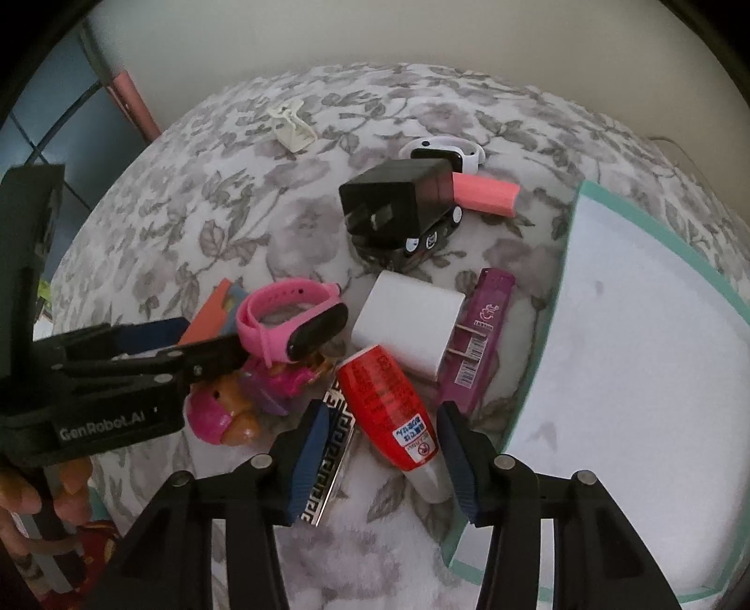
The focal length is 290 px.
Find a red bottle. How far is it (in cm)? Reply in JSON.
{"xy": [386, 410], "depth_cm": 10.9}
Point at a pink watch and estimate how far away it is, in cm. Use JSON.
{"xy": [290, 323], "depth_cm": 12.3}
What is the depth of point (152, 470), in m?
0.141
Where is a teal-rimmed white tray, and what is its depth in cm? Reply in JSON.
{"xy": [624, 357], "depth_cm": 12.4}
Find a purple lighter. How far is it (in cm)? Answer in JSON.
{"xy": [478, 338], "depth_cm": 13.6}
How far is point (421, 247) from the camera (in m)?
0.145
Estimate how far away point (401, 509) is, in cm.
12.0
